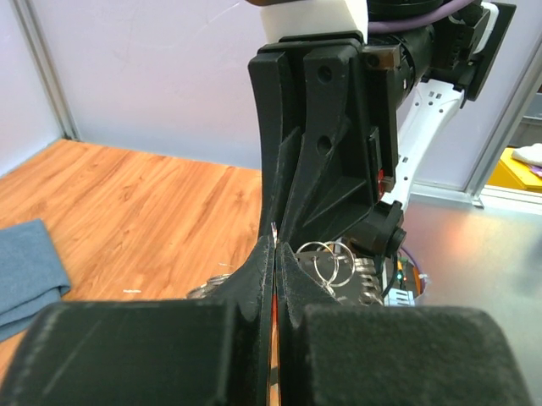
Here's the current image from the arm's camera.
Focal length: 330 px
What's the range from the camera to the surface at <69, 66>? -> Estimated at 77.1 cm.
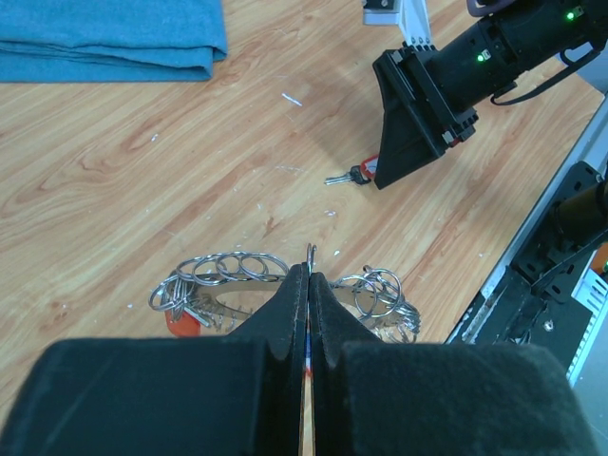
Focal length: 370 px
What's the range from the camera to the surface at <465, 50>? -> Estimated at 28.8 cm.
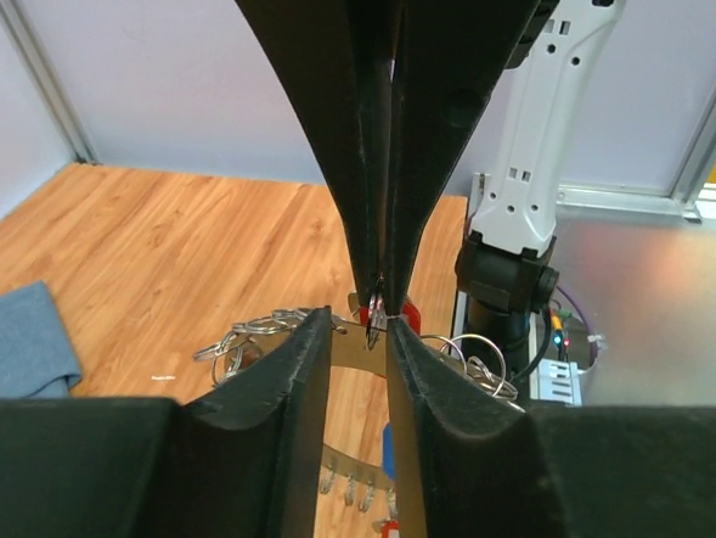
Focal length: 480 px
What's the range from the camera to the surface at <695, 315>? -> Estimated at 52.8 cm.
